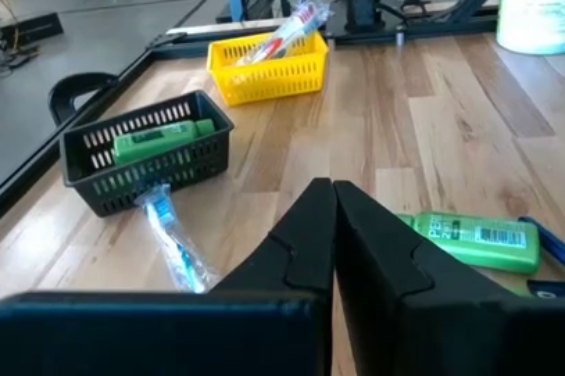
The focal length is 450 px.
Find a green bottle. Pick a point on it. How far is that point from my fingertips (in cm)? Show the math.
Where the fingertips would meet: at (331, 208), depth ≈ 11.0 cm
Green bottle: at (143, 144), depth ≈ 43.5 cm
Forward = object depth - fingertip depth = 43.5 - 11.0 = 32.5 cm
Right of the fingertips ≈ -15.2 cm
Down from the fingertips ≈ -0.5 cm
Straight-line distance = √(forward² + right² + down²) = √(32.5² + (-15.2)² + (-0.5)²) = 35.9 cm
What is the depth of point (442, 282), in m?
0.060
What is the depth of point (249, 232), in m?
0.376
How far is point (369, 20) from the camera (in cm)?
71.5
